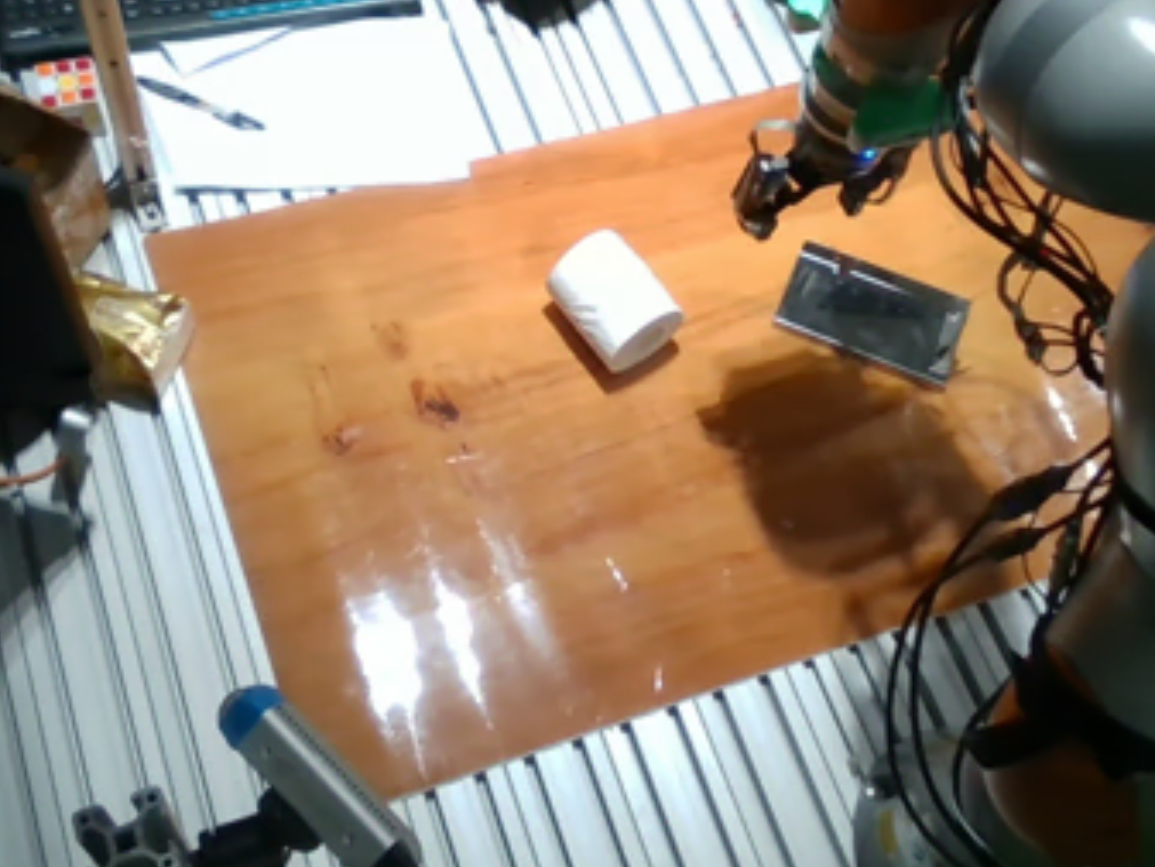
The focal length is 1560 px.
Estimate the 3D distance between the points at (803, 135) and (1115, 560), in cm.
46.2
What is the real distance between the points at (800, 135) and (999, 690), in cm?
46.9
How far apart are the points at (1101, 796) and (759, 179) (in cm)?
54.4
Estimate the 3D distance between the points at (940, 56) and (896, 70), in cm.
3.1
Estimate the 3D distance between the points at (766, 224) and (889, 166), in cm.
11.6
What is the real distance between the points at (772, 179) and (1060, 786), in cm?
52.3
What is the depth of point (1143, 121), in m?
0.82
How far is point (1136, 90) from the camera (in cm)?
82.1
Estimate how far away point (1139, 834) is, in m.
0.95
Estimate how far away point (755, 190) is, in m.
1.25
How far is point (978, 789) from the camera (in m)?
1.00
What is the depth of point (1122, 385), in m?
0.76
